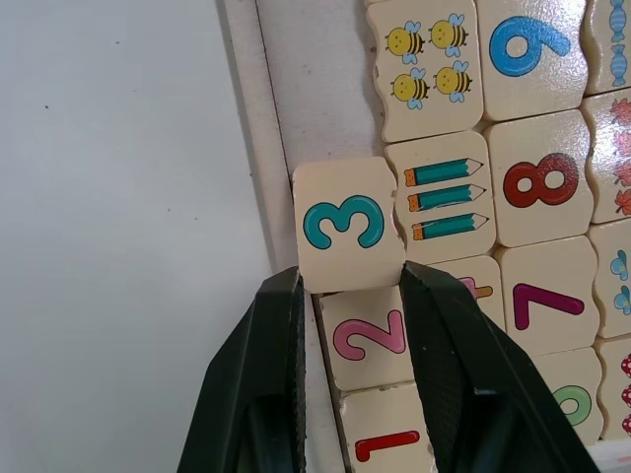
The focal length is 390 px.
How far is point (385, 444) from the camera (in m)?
0.121
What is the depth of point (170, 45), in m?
0.104
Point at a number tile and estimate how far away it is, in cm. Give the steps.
Position in the image: (544, 199)
Endpoints: (534, 117), (550, 239)
Size in the image = sqrt((550 - 534)^2 + (239 - 117)^2) = 123 px
True size: about 3.5 cm
Depth = focal length * true size / size in the image = 390 * 3.5 / 123 = 11.1 cm
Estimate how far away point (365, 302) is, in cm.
11.2
